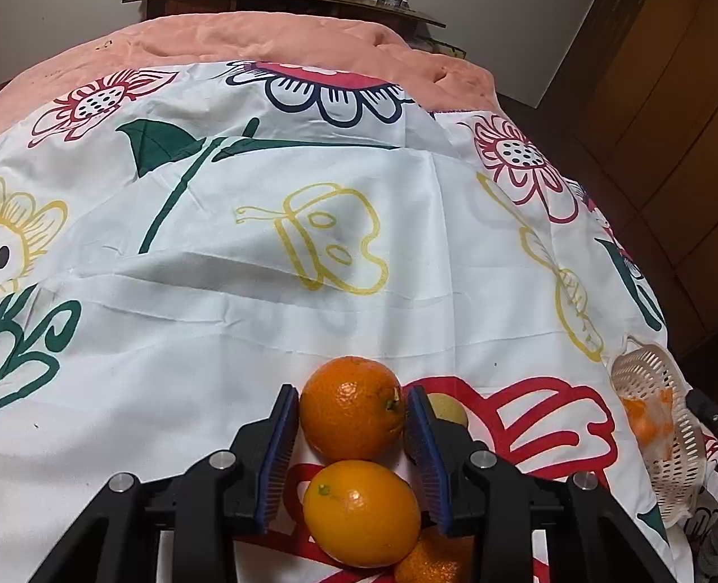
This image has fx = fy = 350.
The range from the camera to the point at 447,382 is 149 millimeters.
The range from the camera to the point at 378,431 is 110 millimeters.
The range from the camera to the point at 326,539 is 88 millimeters.
